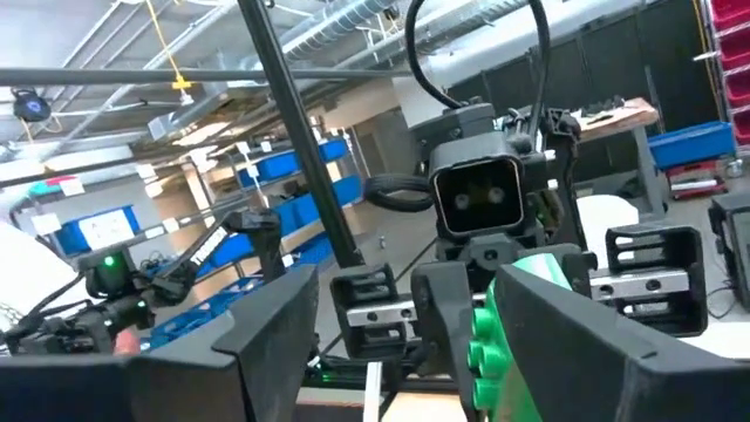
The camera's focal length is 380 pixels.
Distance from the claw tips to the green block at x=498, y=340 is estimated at 3.0 centimeters.
